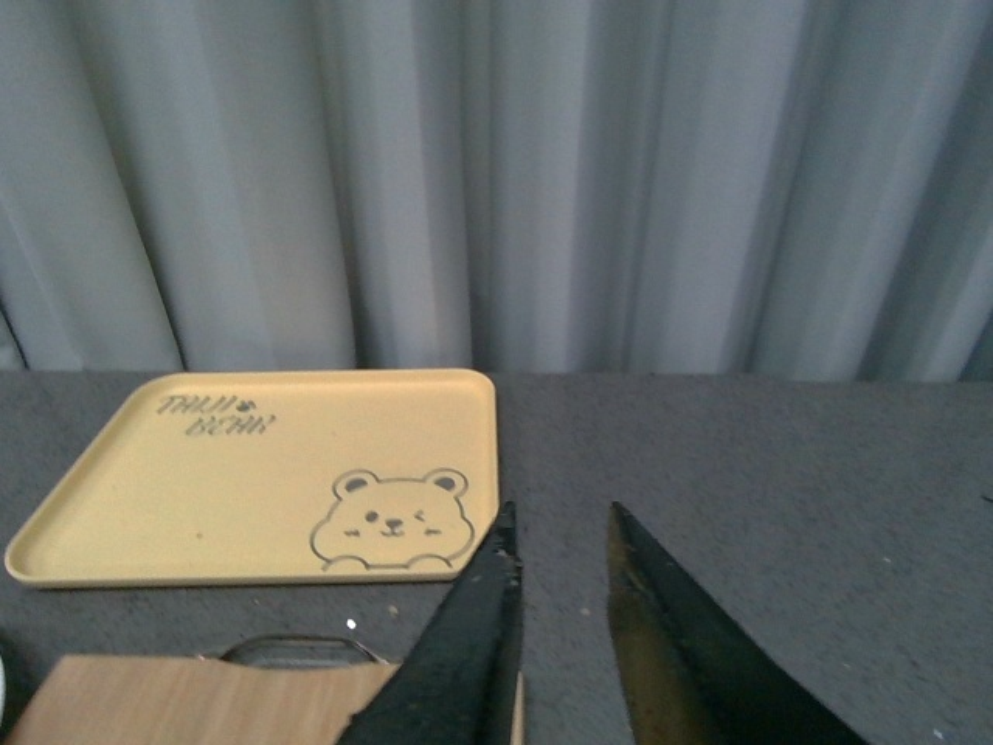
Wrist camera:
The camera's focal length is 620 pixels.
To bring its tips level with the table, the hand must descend 23.3 centimetres.
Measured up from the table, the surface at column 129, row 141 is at 21.7 centimetres.
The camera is 30.5 centimetres above the table.
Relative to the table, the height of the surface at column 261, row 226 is 15.4 centimetres.
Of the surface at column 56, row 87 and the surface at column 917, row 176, the surface at column 56, row 87 is higher.
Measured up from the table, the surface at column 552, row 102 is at 23.9 centimetres.
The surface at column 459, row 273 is 9.8 centimetres above the table.
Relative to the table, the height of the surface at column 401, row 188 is 17.8 centimetres.
